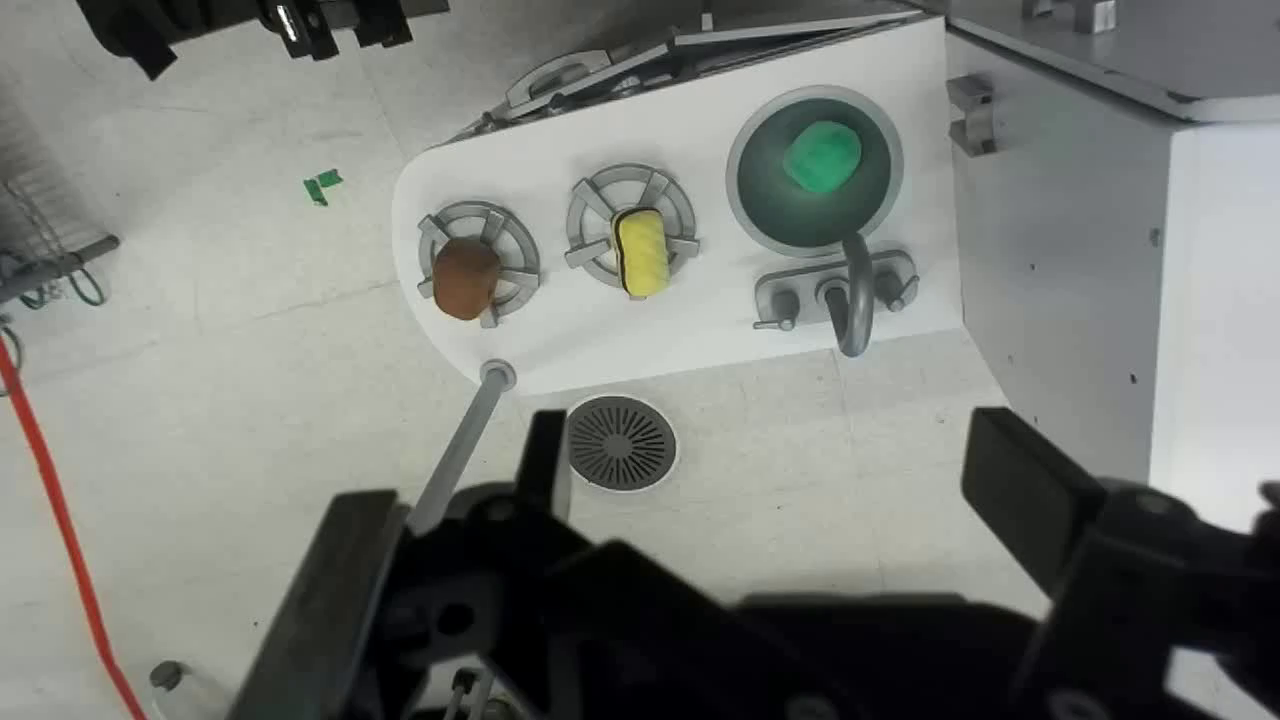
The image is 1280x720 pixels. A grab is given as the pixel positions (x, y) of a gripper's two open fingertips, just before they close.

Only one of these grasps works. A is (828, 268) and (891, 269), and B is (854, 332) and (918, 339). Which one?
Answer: A

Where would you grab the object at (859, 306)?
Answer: [[833, 300], [882, 301]]

